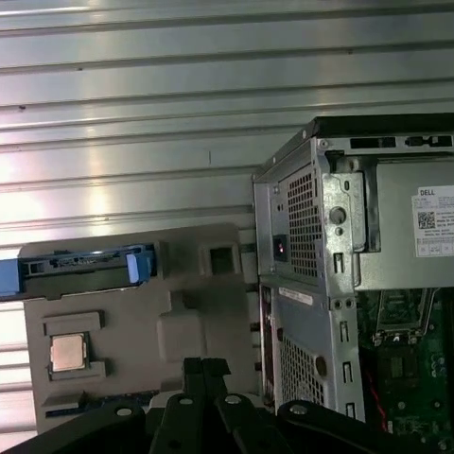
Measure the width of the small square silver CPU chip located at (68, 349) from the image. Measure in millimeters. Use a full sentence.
In reality, the small square silver CPU chip located at (68, 349) is 33 millimeters wide.
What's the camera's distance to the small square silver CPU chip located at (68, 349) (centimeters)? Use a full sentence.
In this image, the depth of the small square silver CPU chip located at (68, 349) is roughly 35.6 centimeters.
